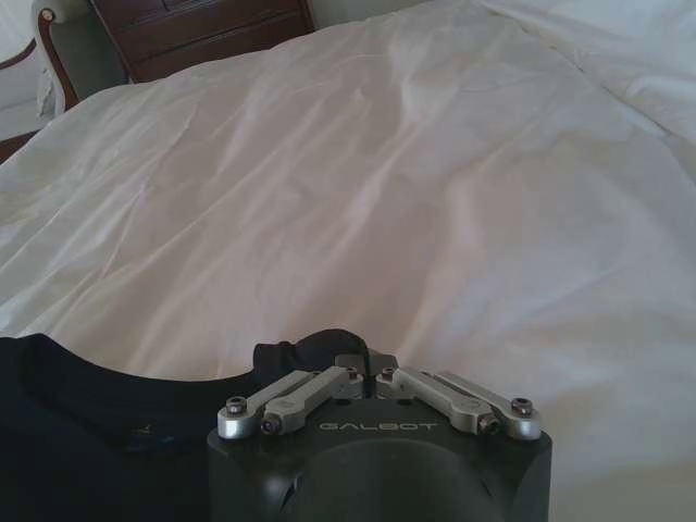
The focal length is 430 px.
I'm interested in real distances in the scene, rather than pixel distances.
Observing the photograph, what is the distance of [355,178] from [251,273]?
0.162 meters

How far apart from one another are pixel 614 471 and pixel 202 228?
1.394 ft

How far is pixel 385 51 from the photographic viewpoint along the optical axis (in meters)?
0.826

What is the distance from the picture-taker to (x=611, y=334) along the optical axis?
0.855 feet

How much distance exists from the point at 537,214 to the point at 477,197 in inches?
2.22

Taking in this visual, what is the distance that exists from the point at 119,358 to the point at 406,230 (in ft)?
0.885

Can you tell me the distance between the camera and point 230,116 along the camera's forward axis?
0.752m

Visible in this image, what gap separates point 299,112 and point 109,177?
317 mm

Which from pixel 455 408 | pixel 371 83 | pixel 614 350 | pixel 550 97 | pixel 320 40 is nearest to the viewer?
pixel 455 408

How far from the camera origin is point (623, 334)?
0.258m

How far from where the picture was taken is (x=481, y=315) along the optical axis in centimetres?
29.8

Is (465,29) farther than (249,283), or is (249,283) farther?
(465,29)

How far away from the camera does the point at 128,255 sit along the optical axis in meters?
0.475

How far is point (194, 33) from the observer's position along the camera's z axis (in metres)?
2.403

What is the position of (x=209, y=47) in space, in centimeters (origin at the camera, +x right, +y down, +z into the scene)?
(-77.3, -126.1, 245.3)

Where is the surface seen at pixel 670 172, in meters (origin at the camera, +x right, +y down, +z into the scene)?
(0.284, -0.080, 0.365)

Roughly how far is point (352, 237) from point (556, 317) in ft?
0.601

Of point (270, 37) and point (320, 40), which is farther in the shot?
point (270, 37)

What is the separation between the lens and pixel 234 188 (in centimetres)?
53.8

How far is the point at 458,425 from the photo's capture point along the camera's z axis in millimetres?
125

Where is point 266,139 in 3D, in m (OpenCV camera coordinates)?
(-0.112, -0.184, 0.629)

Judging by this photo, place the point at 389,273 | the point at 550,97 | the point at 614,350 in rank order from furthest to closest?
the point at 550,97 → the point at 389,273 → the point at 614,350

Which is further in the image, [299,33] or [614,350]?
[299,33]
